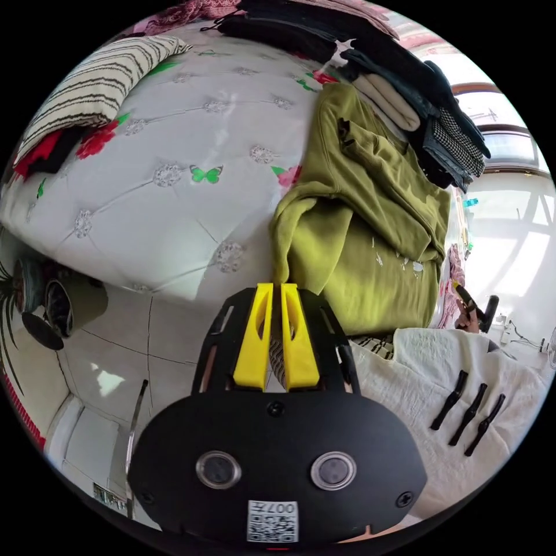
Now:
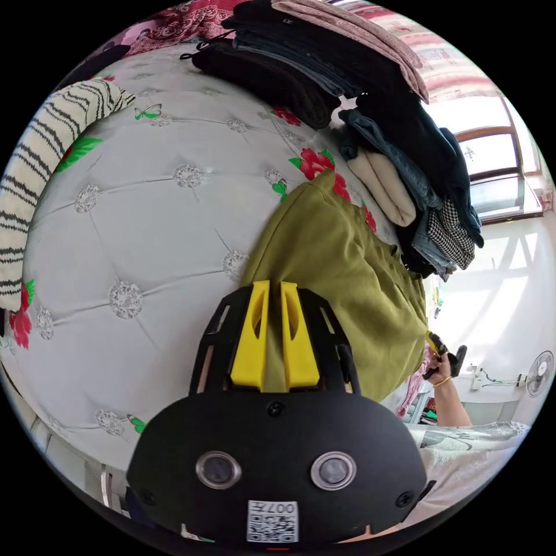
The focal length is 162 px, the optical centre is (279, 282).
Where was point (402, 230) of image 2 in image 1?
[411, 135]
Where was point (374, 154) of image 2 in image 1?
[370, 74]
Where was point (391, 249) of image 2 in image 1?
[403, 145]
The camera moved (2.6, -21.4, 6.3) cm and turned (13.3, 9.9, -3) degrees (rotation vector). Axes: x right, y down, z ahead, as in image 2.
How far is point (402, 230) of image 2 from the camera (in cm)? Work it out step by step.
Match in image 1: (411, 135)
Lens distortion: too large to triangulate
Estimated depth ≈ 40.5 cm
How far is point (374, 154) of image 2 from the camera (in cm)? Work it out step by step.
Match in image 1: (370, 74)
Lens distortion: too large to triangulate
Estimated depth ≈ 25.5 cm
